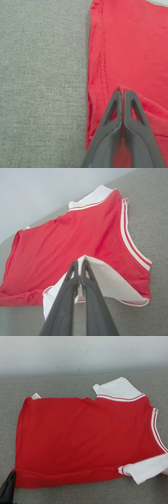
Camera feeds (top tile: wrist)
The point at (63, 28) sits 218 mm from the camera.
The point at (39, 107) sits 149 mm from the camera.
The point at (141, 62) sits 209 mm from the camera.
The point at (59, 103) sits 154 mm from the camera.
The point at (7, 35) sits 195 mm from the camera.
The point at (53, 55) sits 185 mm from the camera.
